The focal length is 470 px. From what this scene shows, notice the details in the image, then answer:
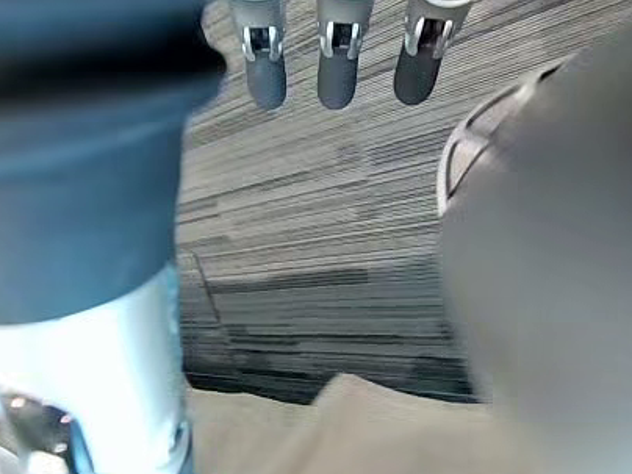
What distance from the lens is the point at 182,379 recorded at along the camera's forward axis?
9.1 centimetres

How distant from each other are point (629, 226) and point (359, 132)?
555 mm

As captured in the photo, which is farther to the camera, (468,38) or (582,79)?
(468,38)

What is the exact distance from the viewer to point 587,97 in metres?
0.136

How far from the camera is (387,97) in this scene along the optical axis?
0.605m

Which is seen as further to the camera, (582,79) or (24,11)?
(582,79)

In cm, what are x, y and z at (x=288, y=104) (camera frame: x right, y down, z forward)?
(-4.1, -19.7, 68.8)

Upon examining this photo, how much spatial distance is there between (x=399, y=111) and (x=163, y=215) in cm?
57.3

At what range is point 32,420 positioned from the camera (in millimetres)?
79

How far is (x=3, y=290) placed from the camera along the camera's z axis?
0.064 meters

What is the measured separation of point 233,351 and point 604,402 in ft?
2.888

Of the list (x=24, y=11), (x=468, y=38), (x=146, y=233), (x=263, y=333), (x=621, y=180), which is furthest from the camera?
(x=263, y=333)

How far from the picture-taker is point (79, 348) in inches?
2.86

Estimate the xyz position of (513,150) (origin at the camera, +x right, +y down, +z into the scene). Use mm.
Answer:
(65, -28, 155)

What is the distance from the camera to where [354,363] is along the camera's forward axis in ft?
2.595

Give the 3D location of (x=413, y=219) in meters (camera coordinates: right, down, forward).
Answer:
(0.134, -0.024, 0.650)

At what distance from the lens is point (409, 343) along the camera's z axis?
2.372 ft

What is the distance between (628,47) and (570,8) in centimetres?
41.4

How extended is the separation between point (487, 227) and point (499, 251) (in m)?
0.012

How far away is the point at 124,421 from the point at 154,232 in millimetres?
37

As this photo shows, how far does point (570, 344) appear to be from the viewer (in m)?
0.113

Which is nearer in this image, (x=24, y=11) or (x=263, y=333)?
(x=24, y=11)

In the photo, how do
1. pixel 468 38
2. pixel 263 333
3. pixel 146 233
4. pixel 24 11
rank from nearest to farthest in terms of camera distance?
pixel 24 11 → pixel 146 233 → pixel 468 38 → pixel 263 333
